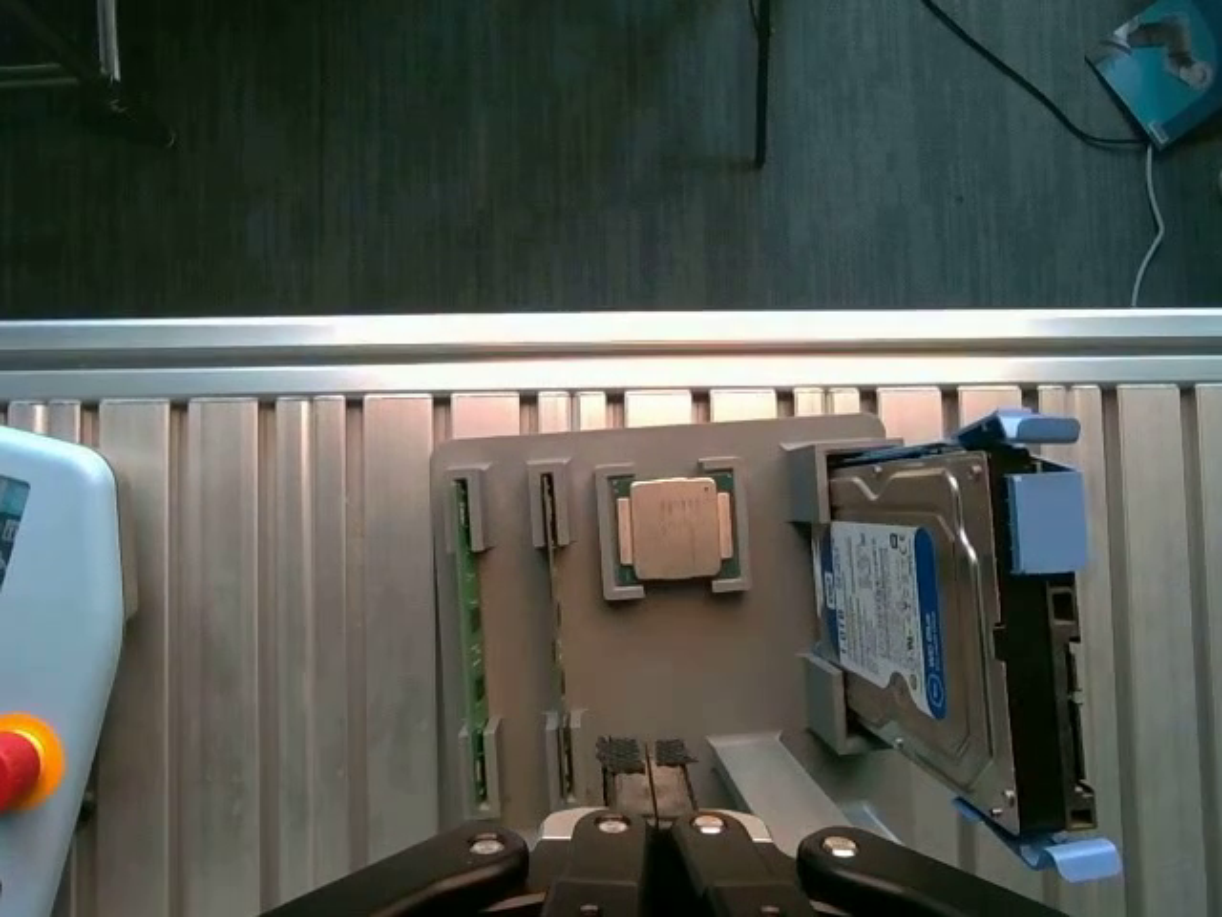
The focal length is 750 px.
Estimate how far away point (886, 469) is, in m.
0.258
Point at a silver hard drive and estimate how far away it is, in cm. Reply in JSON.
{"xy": [917, 631], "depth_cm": 23.9}
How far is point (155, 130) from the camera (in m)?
1.156
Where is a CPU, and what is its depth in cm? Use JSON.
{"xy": [674, 528], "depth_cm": 32.7}
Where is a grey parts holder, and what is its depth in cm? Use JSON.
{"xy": [631, 671], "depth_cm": 33.6}
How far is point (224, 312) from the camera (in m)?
1.171
